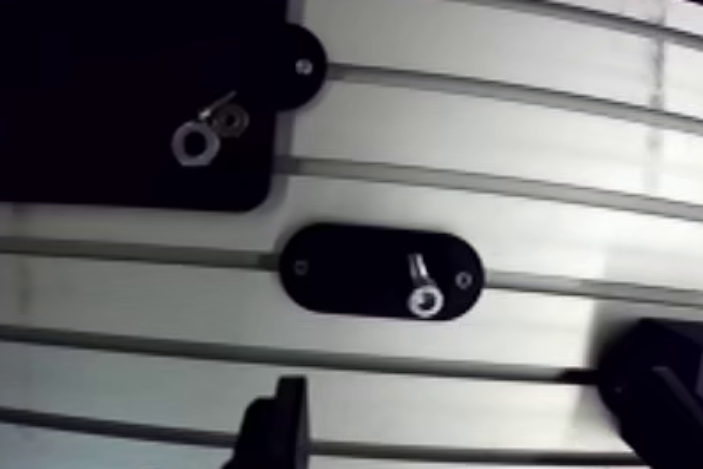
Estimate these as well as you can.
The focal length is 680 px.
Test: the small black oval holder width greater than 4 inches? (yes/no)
No
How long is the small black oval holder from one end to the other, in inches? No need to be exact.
About 4 inches
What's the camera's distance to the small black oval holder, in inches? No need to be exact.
About 13 inches
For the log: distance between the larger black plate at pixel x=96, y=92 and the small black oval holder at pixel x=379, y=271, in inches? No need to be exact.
About 7 inches
